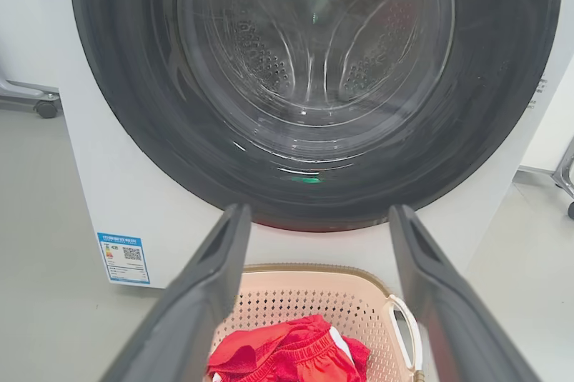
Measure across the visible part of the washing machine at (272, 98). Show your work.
Real size ~ 53.7 cm
Opposite edges: (62, 98), (533, 98)
Apparent size = 533 - 62 = 471 px
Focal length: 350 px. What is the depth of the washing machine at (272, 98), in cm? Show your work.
Depth = focal length * real size / apparent size = 350 * 53.7 / 471 = 39.9 cm
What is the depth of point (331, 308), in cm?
51.3
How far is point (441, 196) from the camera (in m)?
0.435
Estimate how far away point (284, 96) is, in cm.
44.0
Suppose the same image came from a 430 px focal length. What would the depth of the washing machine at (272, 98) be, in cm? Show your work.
Depth = focal length * real size / apparent size = 430 * 53.7 / 471 = 49.0 cm
